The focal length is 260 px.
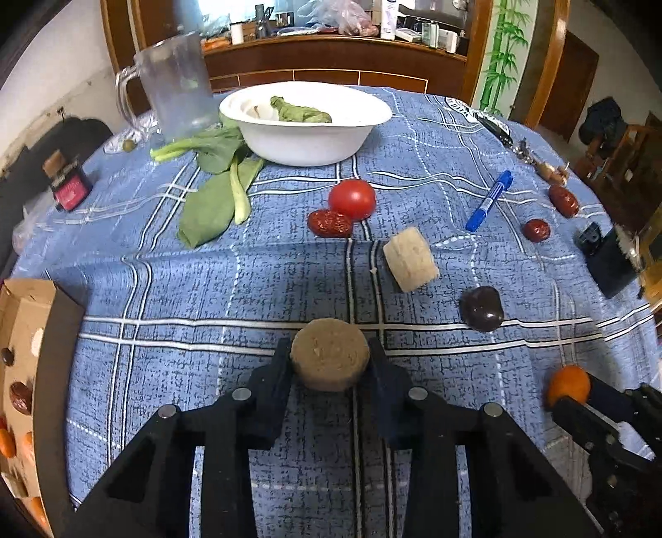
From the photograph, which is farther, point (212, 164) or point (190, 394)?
point (212, 164)

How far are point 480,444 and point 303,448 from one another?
0.266 ft

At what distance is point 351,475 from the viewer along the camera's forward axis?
0.094m

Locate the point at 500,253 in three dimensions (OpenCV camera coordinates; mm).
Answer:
(121, -18, 151)

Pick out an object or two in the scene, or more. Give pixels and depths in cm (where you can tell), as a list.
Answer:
- glass pitcher [174,91]
- small ink bottle [68,186]
- white bowl [306,145]: 17.4 cm
- blue marker [489,201]: 18.6 cm
- cardboard box [25,373]
- red date [330,224]: 15.9 cm

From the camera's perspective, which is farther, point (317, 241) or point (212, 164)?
point (212, 164)

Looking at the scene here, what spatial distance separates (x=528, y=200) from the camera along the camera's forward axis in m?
0.199

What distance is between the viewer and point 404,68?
0.522 metres

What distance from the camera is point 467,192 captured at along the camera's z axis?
0.647 feet

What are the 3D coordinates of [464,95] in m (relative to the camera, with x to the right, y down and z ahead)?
(0.411, -0.556, 0.543)

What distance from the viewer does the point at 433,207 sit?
176 mm

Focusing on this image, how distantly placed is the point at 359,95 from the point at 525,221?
207mm

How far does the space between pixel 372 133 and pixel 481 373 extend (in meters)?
0.250

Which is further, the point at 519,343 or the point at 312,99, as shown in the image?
the point at 312,99

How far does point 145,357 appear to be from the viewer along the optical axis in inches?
4.73

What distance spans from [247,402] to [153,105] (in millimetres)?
332

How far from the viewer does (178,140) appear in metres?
0.236

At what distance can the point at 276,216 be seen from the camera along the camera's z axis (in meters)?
0.176
